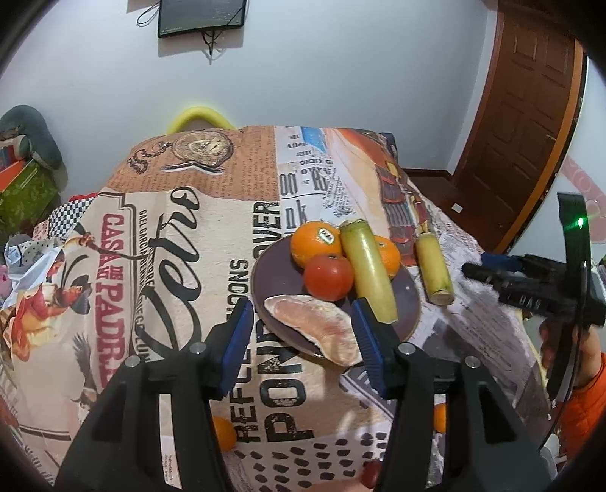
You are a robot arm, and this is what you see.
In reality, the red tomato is 49 millimeters wide.
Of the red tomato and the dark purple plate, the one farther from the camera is the dark purple plate.
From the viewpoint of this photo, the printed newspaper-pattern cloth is 262 millimeters away.
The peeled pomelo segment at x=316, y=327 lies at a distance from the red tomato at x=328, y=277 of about 48 millimeters.
